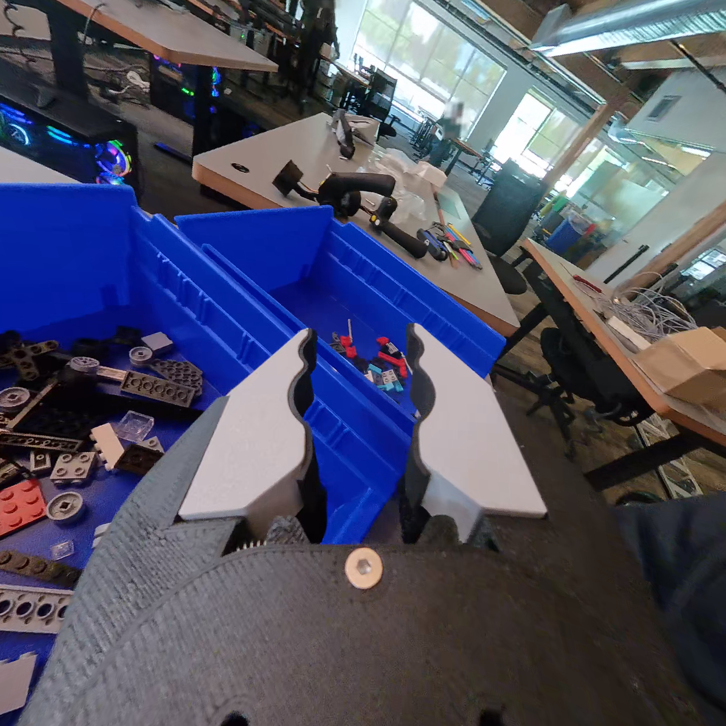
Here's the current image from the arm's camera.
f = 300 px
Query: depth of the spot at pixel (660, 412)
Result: about 0.82 m
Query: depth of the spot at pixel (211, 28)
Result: about 1.69 m
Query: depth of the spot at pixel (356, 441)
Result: about 0.20 m
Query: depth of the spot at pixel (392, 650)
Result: about 0.04 m
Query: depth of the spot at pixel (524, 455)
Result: about 0.07 m
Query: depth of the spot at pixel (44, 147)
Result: about 0.97 m
